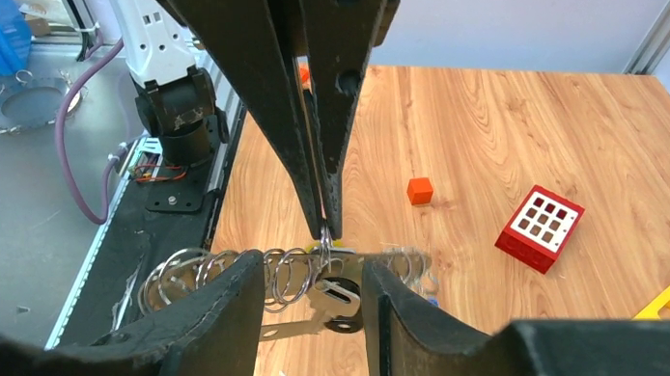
Query: How far left/right must the TCP travel to sit in line with the small orange block at column 419, row 188? (Unit: cm)
Result: 11.9 right
Query: The red toy brick at column 536, row 233 — how far ahead of the fingertips along the approach axis? (Unit: cm) Leave out the unit.
Result: 20.2
Query: sideways move needed to align with the red toy brick at column 536, row 233? (Unit: cm)
Result: 24.2 right
Query: How much farther forward along the approach axis is the small orange block at column 419, row 188 than the fingertips? (Unit: cm) Leave out the unit.
Result: 27.8
